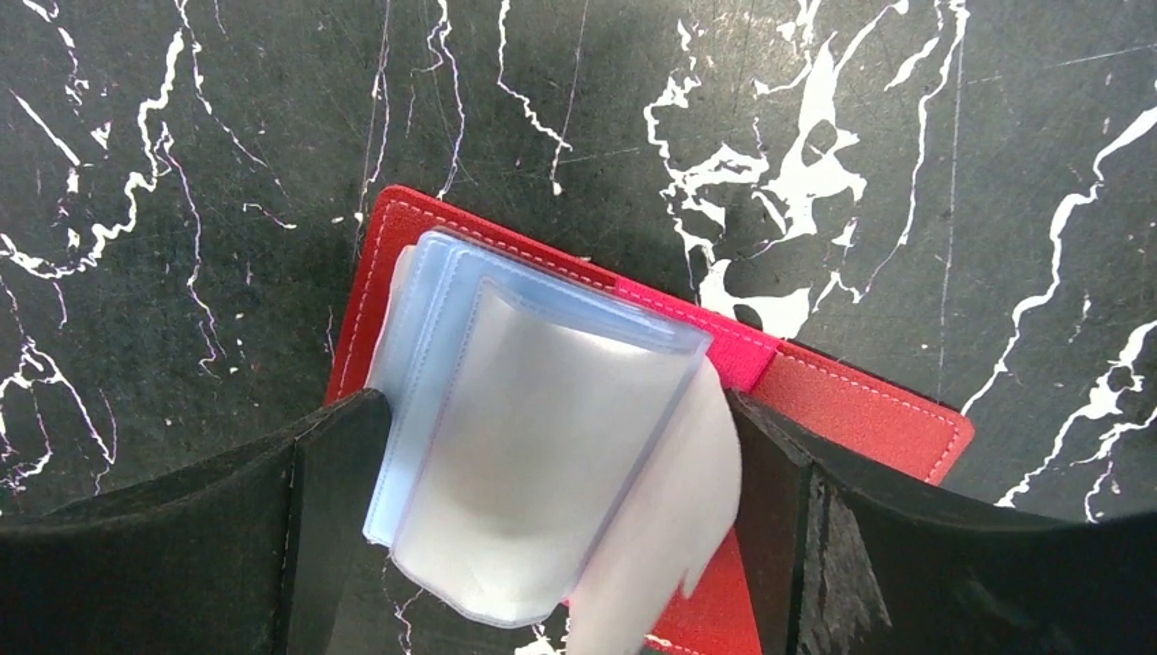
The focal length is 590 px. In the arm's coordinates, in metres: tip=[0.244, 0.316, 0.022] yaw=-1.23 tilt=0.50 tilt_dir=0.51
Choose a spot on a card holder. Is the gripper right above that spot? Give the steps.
Card holder: at (409, 231)
Going straight down, the gripper lands at: (548, 403)
Offset right in the picture ≈ -0.033 m
Offset up in the picture ≈ 0.042 m
Picture right, in the arm's axes = (cos(yaw), sin(yaw)) = (cos(-1.23), sin(-1.23)) = (0.334, -0.942)
Picture up, in the arm's axes = (-sin(yaw), cos(yaw)) = (0.942, 0.334)
Move = offset right × picture right + offset up × picture up = -0.033 × (0.334, -0.942) + 0.042 × (0.942, 0.334) = (0.029, 0.045) m
Target = tip + move = (0.244, 0.316) + (0.029, 0.045) = (0.273, 0.361) m
Distance to move = √(0.029² + 0.045²) = 0.054 m
Lined up (within 0.02 m)? 0.054 ≥ 0.02, so no
